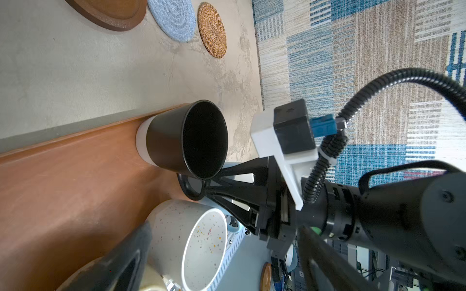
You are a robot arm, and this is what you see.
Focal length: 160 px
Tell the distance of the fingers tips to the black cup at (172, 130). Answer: 4.5in
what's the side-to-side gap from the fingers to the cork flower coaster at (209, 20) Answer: Left 1.0in
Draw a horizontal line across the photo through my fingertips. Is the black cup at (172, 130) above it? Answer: Yes
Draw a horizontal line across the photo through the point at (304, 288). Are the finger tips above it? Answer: Yes
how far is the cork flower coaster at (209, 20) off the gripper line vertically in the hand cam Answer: Up 5.9in
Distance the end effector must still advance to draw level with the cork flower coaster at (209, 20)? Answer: 14.9in
